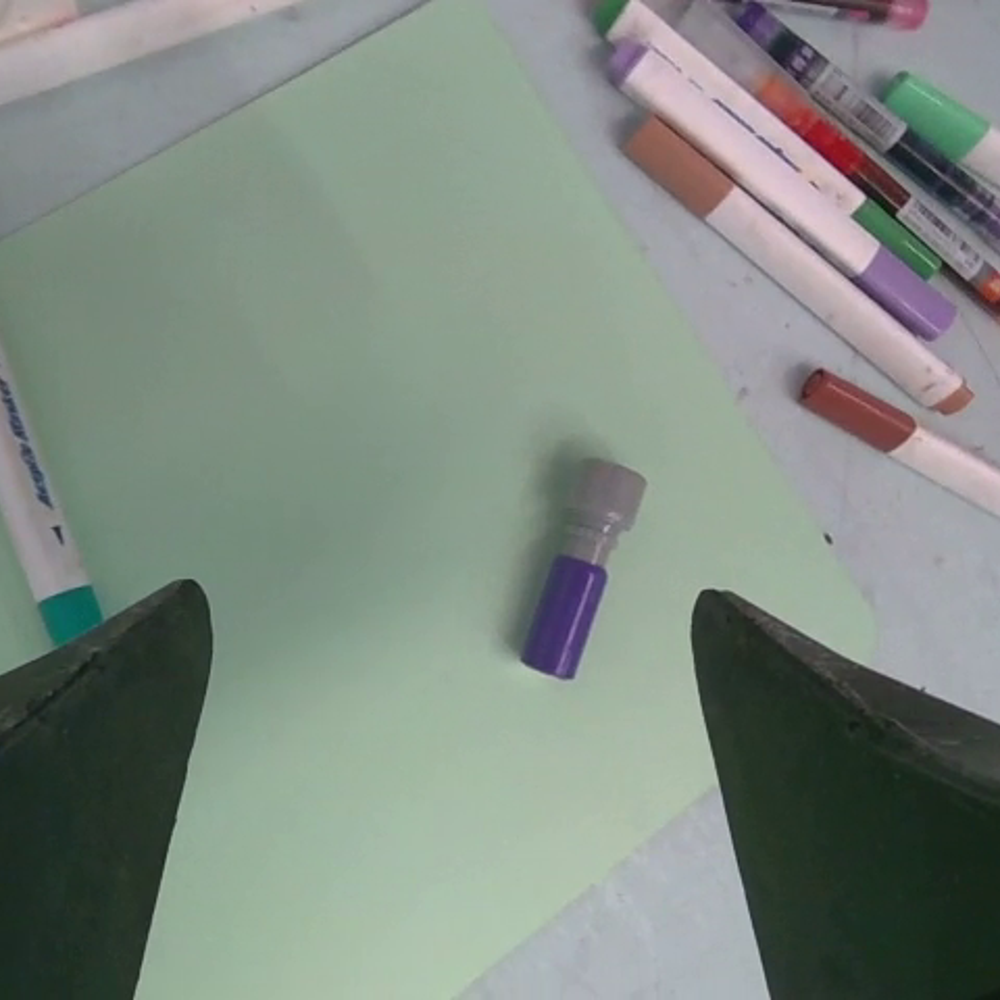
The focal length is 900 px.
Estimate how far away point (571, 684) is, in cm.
23.6
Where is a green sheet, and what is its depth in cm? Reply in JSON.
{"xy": [342, 321], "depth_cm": 23.2}
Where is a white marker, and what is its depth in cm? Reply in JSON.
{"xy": [955, 130], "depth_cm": 26.3}
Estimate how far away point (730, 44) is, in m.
0.26
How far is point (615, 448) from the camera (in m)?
0.24
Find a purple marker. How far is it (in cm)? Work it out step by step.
Location: (613, 488)
Edges: (540, 669), (619, 465)
Size in the image = sqrt((619 - 540)^2 + (669 - 465)^2) = 219 px
Real size: about 5.5 cm
Distance = focal length * real size / size in the image = 900 * 5.5 / 219 = 22.6 cm
